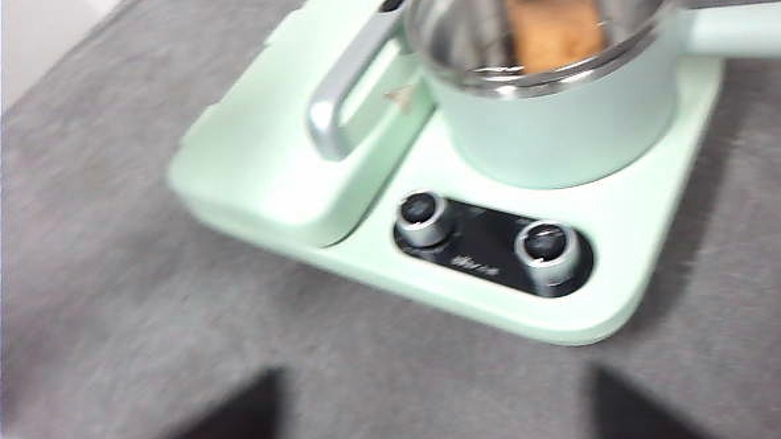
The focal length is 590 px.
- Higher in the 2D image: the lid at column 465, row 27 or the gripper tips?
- the lid at column 465, row 27
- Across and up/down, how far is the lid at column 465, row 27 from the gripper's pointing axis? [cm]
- 2.1 centimeters to the right, 6.1 centimeters up
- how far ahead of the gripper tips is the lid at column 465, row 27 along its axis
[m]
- 0.307 meters
